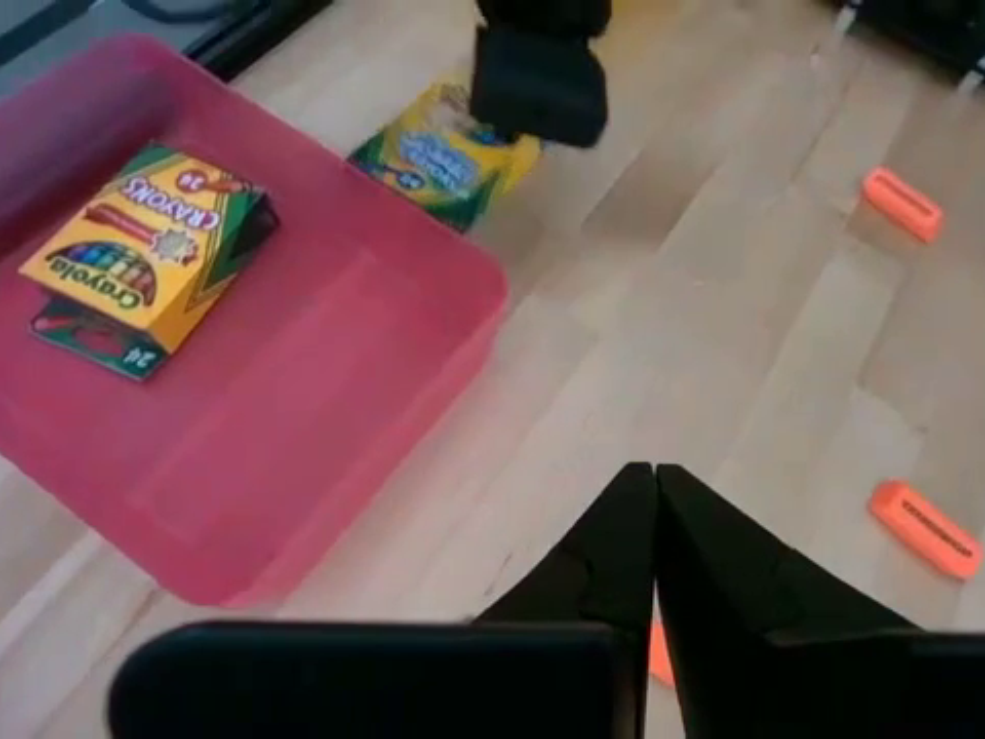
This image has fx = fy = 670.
- The crayon box near (142, 251) — how long is it?
- 12.2 centimetres
- the crayon box near (142, 251) broader than 11 centimetres
Return a boolean.
- false
